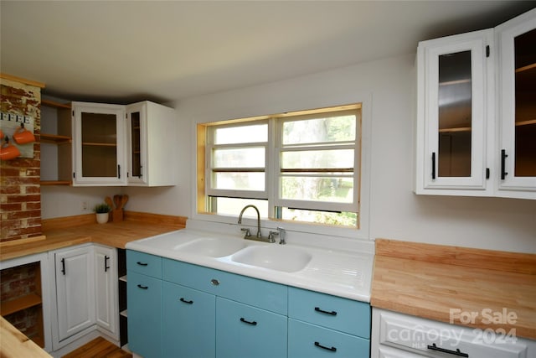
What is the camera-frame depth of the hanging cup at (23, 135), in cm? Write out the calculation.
Opposite edges: (12, 136), (34, 136)
True size across the line of sight: about 17.7 cm
Size in the image = 34 - 12 = 22 px
Focal length: about 230 px
Distance from the camera = focal length * true size / size in the image = 230 * 17.7 / 22 = 185.0 cm
